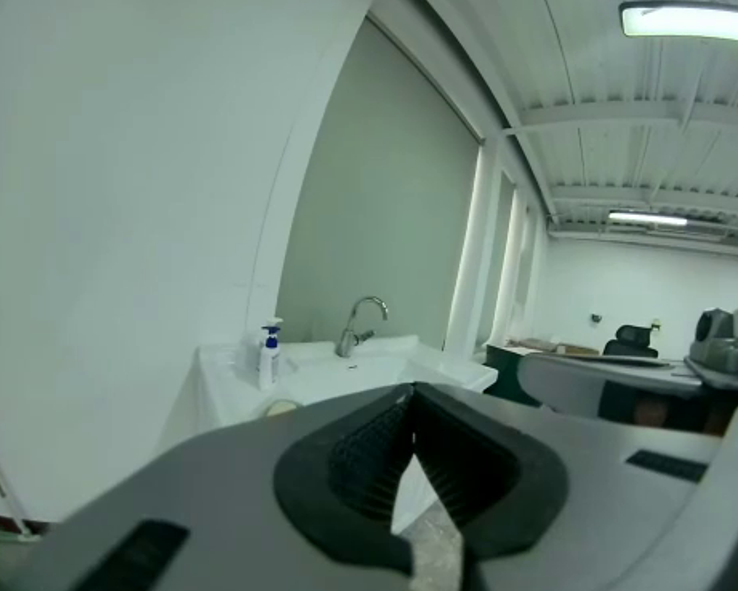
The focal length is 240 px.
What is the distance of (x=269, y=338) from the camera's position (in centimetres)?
63.8

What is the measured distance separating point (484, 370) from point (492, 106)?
212.1cm

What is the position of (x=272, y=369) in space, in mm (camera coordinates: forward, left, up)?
(632, 255, -195)

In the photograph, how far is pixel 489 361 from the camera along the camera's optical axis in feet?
6.944

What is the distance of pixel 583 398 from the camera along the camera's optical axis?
84 millimetres

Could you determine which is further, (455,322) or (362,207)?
(455,322)

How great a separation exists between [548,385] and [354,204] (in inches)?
45.93

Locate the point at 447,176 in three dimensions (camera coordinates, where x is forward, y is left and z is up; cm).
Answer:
(159.3, -56.4, 88.3)

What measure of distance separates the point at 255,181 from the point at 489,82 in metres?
1.819

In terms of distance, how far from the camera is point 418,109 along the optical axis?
1271mm

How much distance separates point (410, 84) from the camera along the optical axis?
3.862 feet

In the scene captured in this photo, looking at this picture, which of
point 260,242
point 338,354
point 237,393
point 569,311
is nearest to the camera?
point 237,393

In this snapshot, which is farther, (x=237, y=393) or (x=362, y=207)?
(x=362, y=207)

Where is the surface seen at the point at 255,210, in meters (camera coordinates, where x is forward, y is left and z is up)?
(0.703, 0.357, 0.251)

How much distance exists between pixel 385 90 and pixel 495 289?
7.224ft

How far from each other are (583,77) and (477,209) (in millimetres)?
1440

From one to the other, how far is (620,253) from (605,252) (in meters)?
0.276

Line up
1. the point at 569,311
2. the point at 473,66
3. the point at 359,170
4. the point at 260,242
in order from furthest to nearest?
1. the point at 569,311
2. the point at 473,66
3. the point at 359,170
4. the point at 260,242

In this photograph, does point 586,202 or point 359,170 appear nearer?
point 359,170

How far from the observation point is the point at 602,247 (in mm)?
3052

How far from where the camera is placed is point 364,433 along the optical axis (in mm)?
75

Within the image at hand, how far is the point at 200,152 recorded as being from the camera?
1.845 ft

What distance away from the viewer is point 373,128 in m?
1.109
